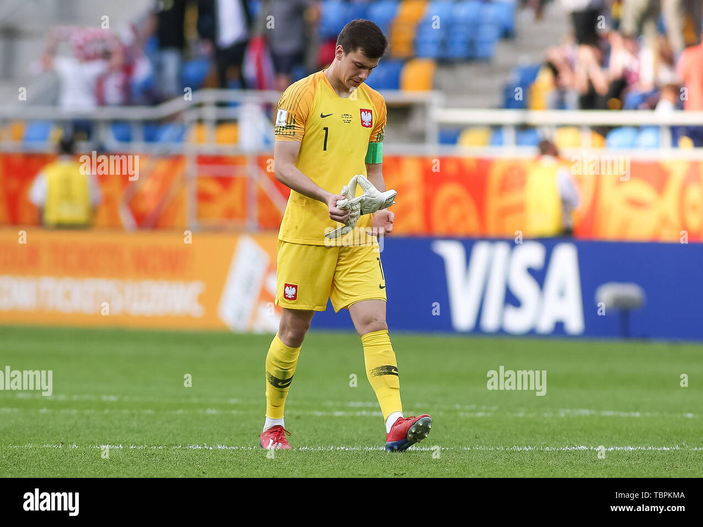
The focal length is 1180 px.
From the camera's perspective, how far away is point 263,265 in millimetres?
15940

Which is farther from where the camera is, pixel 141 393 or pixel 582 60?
pixel 582 60

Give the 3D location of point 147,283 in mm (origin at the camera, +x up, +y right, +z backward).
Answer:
(-279, -2827, -16334)

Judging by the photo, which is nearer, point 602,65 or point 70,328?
point 70,328

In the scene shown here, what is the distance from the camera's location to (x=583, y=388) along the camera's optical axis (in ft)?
36.2

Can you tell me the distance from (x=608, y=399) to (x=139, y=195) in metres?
9.32

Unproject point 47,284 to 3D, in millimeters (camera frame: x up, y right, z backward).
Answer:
(-301, -4310, -16697)

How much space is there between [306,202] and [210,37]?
15.9 m

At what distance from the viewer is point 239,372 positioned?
12081 mm

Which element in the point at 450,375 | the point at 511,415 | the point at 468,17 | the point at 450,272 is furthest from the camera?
the point at 468,17

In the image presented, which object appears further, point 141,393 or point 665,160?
point 665,160

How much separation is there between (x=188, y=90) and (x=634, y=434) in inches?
444

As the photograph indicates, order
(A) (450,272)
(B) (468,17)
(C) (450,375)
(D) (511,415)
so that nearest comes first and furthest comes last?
(D) (511,415) → (C) (450,375) → (A) (450,272) → (B) (468,17)

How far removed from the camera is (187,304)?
53.2 feet

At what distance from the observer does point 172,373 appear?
11.9 metres

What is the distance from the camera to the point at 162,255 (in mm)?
16365

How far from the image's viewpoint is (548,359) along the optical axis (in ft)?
43.7

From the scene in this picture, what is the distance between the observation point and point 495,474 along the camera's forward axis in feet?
20.5

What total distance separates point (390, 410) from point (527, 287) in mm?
8422

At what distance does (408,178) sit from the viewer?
1672cm

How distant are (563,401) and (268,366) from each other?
3699 mm

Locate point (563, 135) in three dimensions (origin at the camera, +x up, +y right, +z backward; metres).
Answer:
(1.97, 3.25, -18.09)

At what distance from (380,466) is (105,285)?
1063 centimetres
